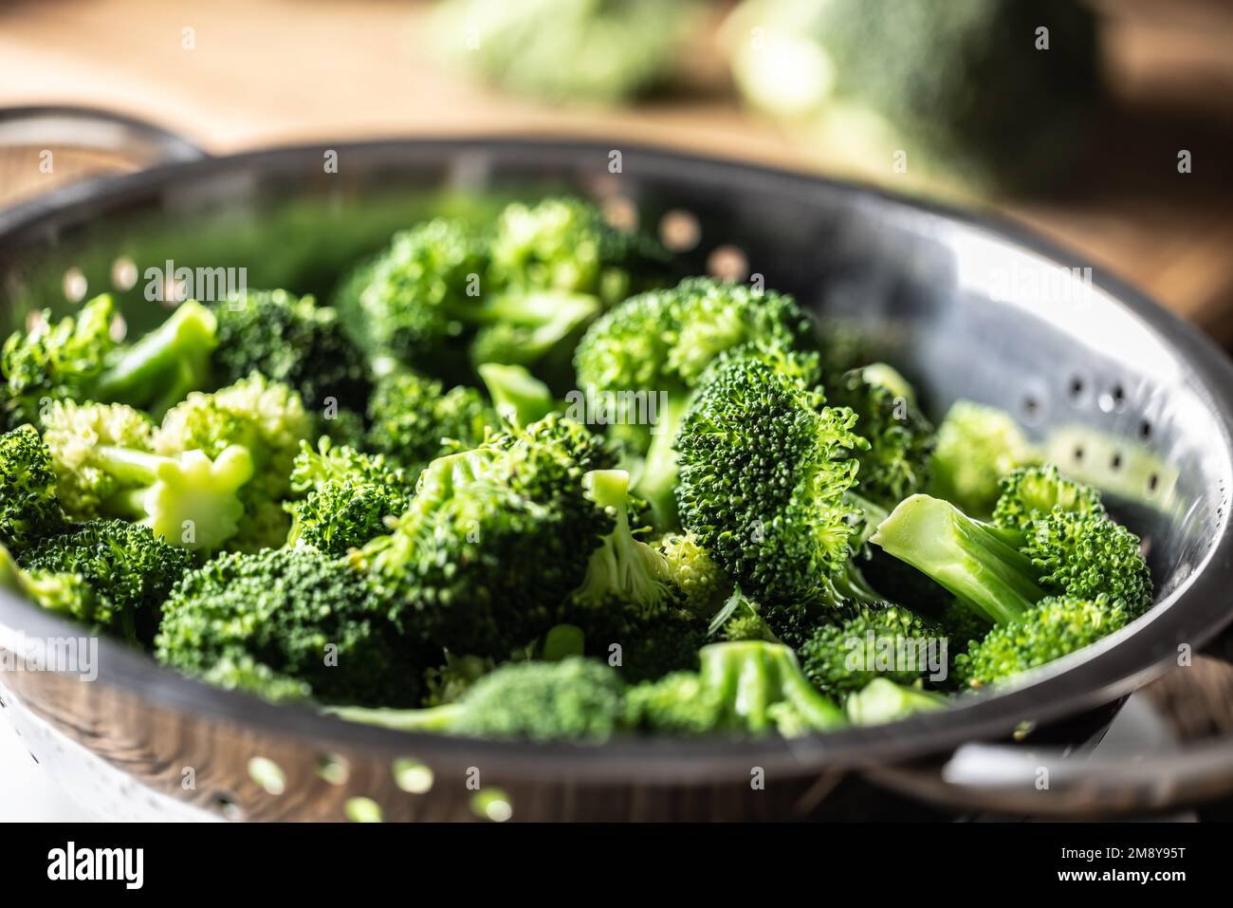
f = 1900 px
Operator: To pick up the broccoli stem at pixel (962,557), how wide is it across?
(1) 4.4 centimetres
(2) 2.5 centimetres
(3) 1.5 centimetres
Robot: 3
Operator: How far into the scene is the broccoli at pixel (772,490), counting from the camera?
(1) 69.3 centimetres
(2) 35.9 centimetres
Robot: 2
